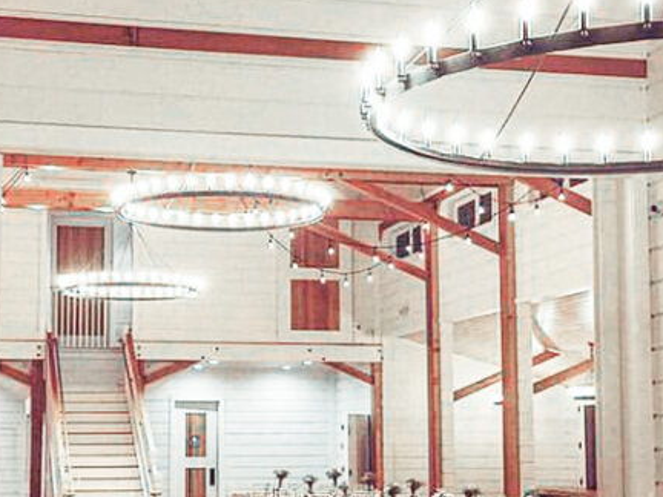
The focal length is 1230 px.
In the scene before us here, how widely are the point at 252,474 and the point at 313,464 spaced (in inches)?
45.8

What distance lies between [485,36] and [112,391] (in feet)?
43.5

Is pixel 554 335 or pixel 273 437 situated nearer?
pixel 554 335

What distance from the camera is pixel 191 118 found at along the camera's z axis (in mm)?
7296

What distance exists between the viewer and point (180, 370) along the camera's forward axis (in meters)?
21.1

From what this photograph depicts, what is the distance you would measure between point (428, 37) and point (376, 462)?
1592 centimetres

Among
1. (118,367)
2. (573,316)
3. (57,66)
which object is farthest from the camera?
(118,367)

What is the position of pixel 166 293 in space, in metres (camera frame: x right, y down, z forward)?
(-2.38, 0.66, 17.57)

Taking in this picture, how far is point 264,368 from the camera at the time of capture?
2201cm

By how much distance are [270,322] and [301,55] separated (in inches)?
527

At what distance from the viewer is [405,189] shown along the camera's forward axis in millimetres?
19581

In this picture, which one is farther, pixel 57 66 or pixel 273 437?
pixel 273 437

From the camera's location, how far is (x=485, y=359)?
64.7 ft

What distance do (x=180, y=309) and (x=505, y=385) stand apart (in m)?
6.87

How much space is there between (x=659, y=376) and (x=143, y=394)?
13319mm

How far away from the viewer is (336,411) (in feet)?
72.9

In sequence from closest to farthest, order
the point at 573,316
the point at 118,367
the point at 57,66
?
1. the point at 57,66
2. the point at 573,316
3. the point at 118,367

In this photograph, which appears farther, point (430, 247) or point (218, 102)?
point (430, 247)

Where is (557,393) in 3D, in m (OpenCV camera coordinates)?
(3.63, 2.34, 19.81)

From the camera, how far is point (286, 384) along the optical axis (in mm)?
22062

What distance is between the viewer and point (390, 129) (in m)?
5.33

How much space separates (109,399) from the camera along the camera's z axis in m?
19.5

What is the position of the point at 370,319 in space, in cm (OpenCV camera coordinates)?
(67, 124, 2124)
